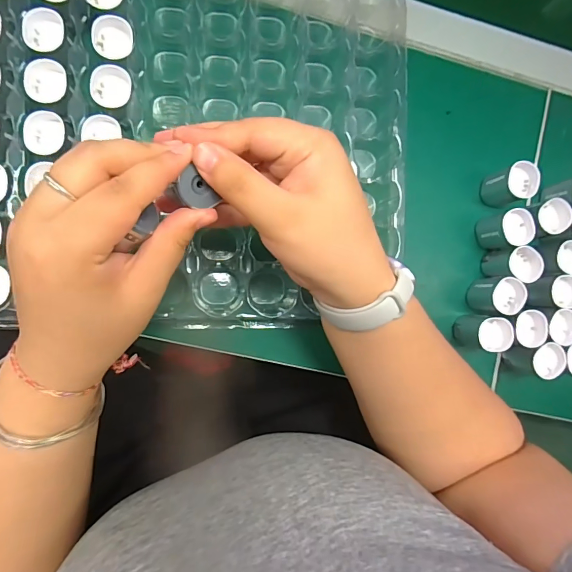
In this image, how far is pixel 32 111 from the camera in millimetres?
264

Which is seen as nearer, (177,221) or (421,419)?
(177,221)

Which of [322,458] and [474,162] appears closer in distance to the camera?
[322,458]

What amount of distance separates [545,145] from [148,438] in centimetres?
51.0

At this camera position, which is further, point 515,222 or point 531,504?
point 515,222

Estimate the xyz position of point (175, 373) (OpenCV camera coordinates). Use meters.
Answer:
(-0.133, 0.104, 0.464)

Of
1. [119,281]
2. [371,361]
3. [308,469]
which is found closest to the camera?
[119,281]

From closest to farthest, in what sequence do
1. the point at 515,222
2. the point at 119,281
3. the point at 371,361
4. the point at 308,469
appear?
1. the point at 119,281
2. the point at 308,469
3. the point at 371,361
4. the point at 515,222

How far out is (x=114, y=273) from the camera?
0.185 m

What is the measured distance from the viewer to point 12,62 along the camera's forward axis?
10.26 inches

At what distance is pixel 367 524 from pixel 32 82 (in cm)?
35.5

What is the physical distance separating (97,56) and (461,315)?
0.358 metres

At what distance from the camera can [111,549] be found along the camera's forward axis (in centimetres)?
21.1

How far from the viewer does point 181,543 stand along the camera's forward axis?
0.678 feet

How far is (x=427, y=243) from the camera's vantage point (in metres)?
0.366

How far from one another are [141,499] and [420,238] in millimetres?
304

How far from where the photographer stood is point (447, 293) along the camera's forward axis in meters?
0.365

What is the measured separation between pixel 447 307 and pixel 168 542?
0.935 feet

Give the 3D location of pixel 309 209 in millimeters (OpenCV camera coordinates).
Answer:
(11, -39, 200)

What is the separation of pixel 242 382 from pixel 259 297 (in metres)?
0.183

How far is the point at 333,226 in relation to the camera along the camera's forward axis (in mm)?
205

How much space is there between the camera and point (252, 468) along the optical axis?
9.47 inches

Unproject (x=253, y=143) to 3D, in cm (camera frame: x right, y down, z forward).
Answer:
(-1.7, -7.3, 20.0)
